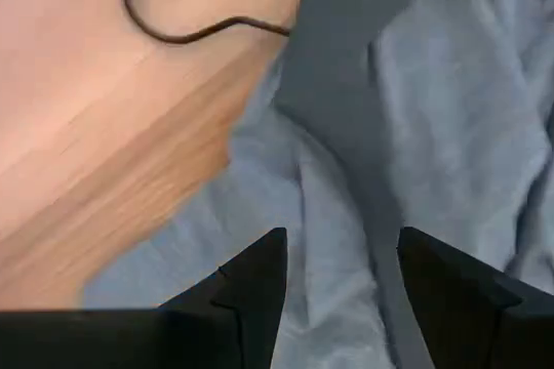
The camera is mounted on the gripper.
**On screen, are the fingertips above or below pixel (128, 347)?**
Above.

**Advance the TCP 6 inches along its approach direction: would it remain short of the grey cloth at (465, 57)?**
No.

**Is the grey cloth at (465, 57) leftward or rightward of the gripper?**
right

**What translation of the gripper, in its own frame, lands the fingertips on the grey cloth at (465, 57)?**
Right by 2.6 inches; up by 2.4 inches; forward by 3.4 inches.

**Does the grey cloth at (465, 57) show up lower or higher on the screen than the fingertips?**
Higher.

